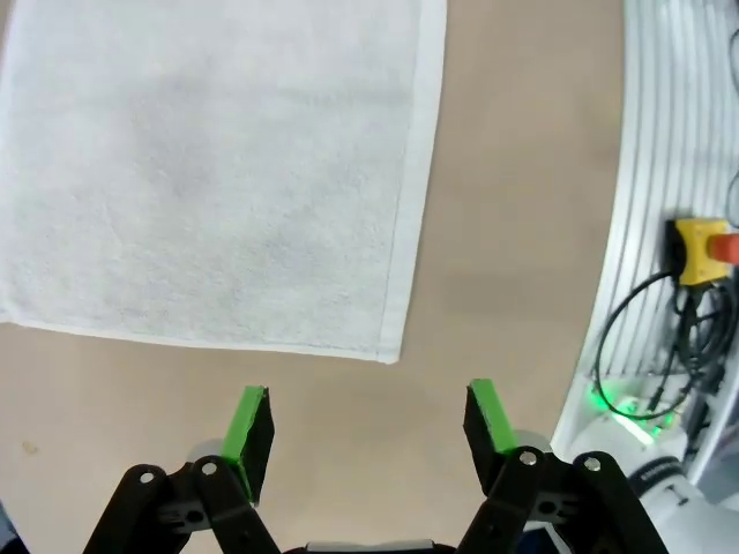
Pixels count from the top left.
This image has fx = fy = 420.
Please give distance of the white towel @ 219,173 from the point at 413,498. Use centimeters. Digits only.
30.6
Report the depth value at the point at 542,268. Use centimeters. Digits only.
28.8
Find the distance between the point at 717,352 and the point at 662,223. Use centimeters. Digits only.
24.9
